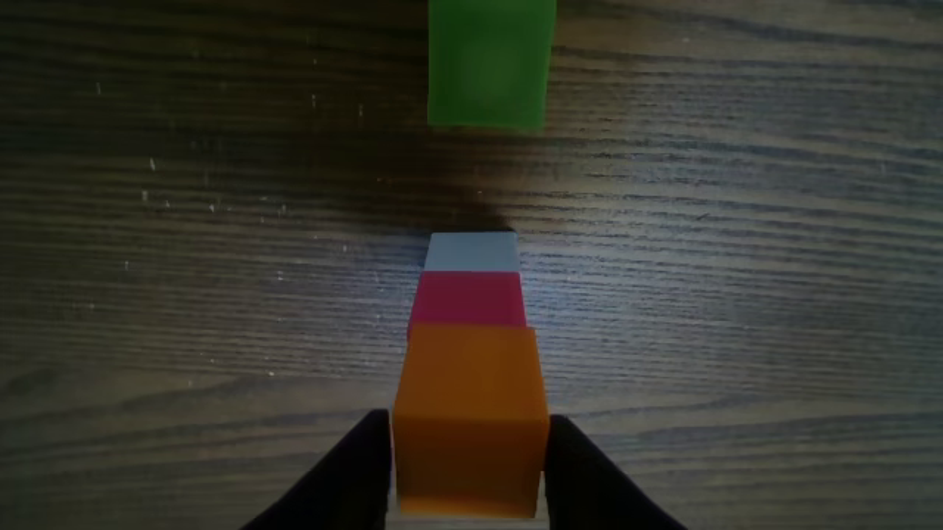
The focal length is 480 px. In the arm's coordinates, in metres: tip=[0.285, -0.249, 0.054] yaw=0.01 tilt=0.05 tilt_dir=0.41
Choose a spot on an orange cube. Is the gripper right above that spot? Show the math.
Orange cube: at (469, 411)
Where the gripper would land: (462, 442)
Offset right in the picture ≈ 0.001 m
Offset up in the picture ≈ 0.019 m
Picture right, in the arm's axes = (cos(yaw), sin(yaw)) = (cos(0.01), sin(0.01)) = (1.000, 0.010)
Picture up, in the arm's axes = (-sin(yaw), cos(yaw)) = (-0.010, 1.000)
Move = offset right × picture right + offset up × picture up = 0.001 × (1.000, 0.010) + 0.019 × (-0.010, 1.000) = (0.001, 0.019) m
Goal = tip + move = (0.285, -0.249) + (0.001, 0.019) = (0.286, -0.230) m
Distance to move = √(0.001² + 0.019²) = 0.019 m
Lined up (within 0.02 m)? 0.019 < 0.02, so yes
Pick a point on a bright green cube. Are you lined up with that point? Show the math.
Bright green cube: at (489, 34)
Where the gripper would land: (462, 442)
Offset right in the picture ≈ 0.006 m
Offset up in the picture ≈ 0.075 m
Picture right, in the arm's axes = (cos(yaw), sin(yaw)) = (cos(0.01), sin(0.01)) = (1.000, 0.010)
Picture up, in the arm's axes = (-sin(yaw), cos(yaw)) = (-0.010, 1.000)
Move = offset right × picture right + offset up × picture up = 0.006 × (1.000, 0.010) + 0.075 × (-0.010, 1.000) = (0.005, 0.075) m
Goal = tip + move = (0.285, -0.249) + (0.005, 0.075) = (0.290, -0.174) m
Distance to move = √(0.005² + 0.075²) = 0.075 m
Lined up (within 0.02 m)? 0.075 ≥ 0.02, so no
